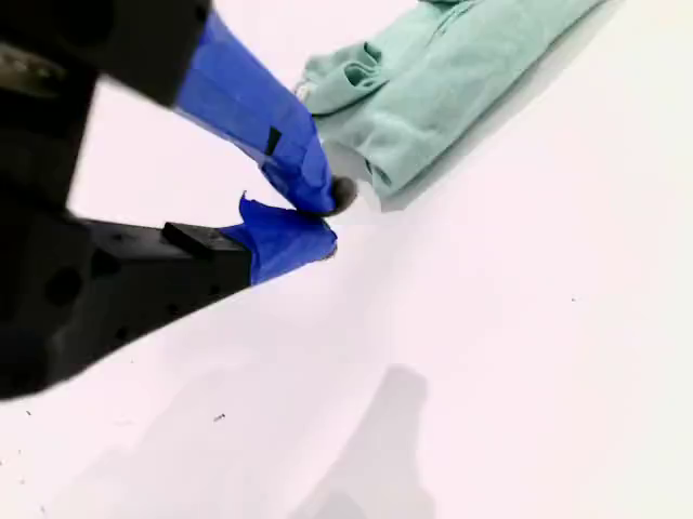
[INFO] camera range to the point at x=343, y=330: 20 cm
[INFO] the point at x=533, y=313 compared to the point at x=511, y=491, nearer: the point at x=511, y=491
[INFO] measured depth of the point at x=419, y=377: 16 cm
[INFO] range to the point at x=426, y=433: 15 cm
[INFO] camera-to-point at x=557, y=116 distance: 23 cm
[INFO] the point at x=530, y=449 depth value: 13 cm
[INFO] direct distance the point at x=511, y=491–the point at x=557, y=116: 18 cm
